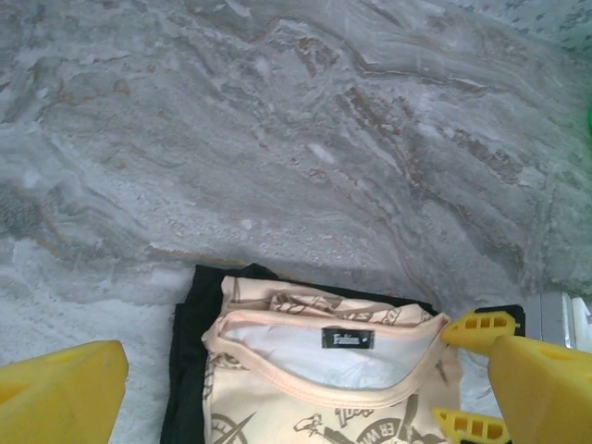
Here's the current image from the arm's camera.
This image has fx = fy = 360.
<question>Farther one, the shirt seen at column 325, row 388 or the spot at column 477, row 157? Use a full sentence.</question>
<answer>Seen from the camera, of the shirt seen at column 325, row 388 and the spot at column 477, row 157 the further one is the spot at column 477, row 157.</answer>
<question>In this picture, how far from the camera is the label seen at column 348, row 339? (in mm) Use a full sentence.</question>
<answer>Seen from the camera, the label seen at column 348, row 339 lies at a depth of 292 millimeters.</answer>
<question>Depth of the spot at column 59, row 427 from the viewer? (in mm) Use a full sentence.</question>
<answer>The camera is separated from the spot at column 59, row 427 by 70 millimeters.</answer>
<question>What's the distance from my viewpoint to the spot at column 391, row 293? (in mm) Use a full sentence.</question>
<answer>From the look of it, the spot at column 391, row 293 is 383 millimeters from the camera.</answer>
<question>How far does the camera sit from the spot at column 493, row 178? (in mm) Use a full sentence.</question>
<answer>In this image, the depth of the spot at column 493, row 178 is roughly 473 millimeters.</answer>
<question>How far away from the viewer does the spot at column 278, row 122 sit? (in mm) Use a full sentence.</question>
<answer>The spot at column 278, row 122 has a depth from the camera of 376 millimeters.</answer>
